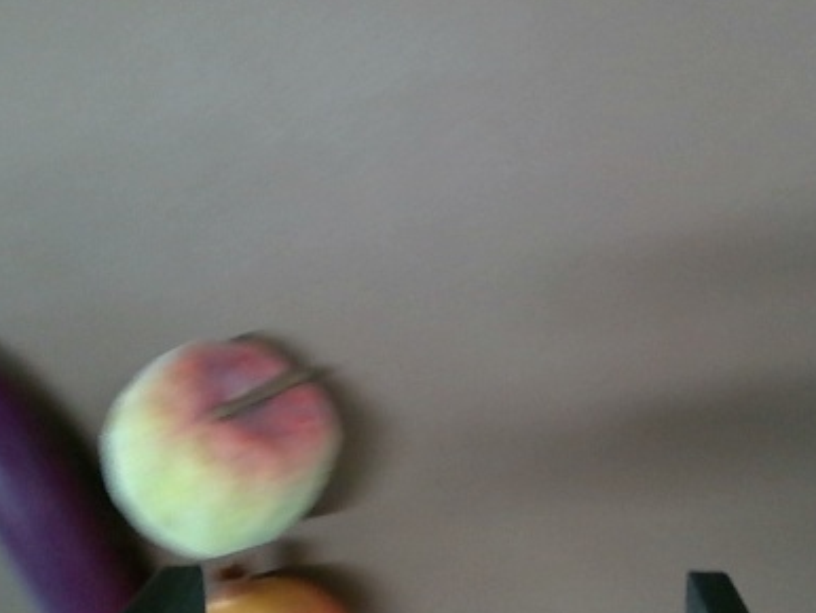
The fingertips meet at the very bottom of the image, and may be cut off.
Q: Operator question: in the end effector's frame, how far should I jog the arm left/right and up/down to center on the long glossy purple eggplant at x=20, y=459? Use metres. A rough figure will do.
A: left: 0.19, then down: 0.03
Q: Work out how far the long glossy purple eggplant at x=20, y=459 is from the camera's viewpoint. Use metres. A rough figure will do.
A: 0.33
